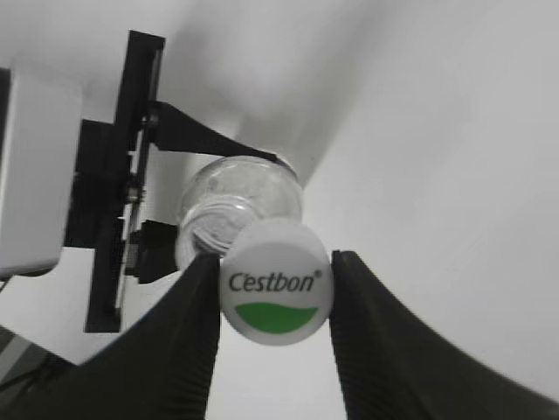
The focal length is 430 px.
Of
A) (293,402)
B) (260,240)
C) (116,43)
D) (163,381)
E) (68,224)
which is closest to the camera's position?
(163,381)

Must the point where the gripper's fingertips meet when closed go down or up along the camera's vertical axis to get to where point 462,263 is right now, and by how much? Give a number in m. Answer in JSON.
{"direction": "down", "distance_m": 0.026}

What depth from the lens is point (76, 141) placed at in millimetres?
151

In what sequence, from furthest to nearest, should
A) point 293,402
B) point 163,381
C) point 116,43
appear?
point 293,402, point 116,43, point 163,381

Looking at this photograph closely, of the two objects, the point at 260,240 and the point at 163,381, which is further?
the point at 260,240

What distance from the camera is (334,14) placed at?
0.967 ft

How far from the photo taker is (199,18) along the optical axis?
0.983 ft

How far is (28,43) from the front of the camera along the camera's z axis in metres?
0.308

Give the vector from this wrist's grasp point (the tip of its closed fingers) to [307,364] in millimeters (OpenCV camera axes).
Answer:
(21, 108, 218)

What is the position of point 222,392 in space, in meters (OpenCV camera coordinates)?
(-0.047, 0.158, 0.345)

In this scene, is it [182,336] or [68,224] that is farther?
[68,224]

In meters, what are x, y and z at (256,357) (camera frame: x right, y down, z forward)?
(-0.020, 0.129, 0.339)

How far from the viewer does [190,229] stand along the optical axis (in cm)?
16.7

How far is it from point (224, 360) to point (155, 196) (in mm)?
140

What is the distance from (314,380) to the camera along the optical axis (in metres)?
0.341

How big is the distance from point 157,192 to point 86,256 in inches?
3.01

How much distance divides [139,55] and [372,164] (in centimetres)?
17.3

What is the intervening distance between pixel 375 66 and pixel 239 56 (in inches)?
3.74

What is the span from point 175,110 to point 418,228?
0.195 meters

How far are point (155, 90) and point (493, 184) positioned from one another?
9.38 inches

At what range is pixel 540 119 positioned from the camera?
0.301 meters

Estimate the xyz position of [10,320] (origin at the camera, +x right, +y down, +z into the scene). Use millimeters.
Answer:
(-215, 100, 343)

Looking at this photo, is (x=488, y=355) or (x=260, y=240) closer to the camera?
(x=260, y=240)

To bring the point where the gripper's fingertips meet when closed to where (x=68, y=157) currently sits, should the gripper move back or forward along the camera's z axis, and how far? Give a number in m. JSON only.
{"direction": "forward", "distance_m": 0.028}

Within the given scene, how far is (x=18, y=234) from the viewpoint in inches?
5.58

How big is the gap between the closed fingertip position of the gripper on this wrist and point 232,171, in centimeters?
8.3

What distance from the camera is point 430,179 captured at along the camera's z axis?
0.311 m
